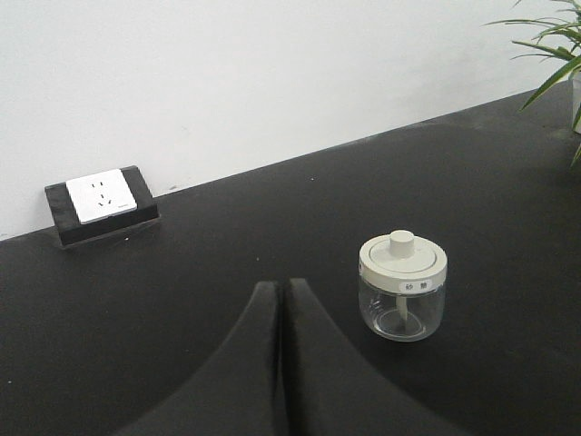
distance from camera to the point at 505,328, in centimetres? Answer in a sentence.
The camera is separated from the point at 505,328 by 43.7 centimetres.
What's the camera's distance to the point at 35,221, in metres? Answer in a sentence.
The point at 35,221 has a depth from the camera of 0.718 metres.
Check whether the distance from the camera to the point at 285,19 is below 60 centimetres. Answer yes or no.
no
